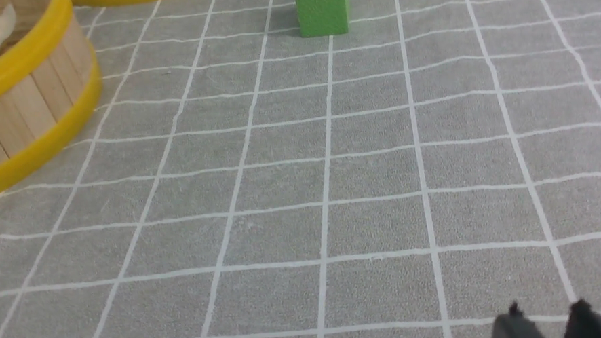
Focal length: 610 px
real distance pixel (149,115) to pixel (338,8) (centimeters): 14.5
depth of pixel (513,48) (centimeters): 38.4
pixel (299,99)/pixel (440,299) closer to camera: pixel (440,299)
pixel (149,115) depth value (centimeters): 39.4
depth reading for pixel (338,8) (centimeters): 42.5
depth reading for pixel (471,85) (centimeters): 36.1
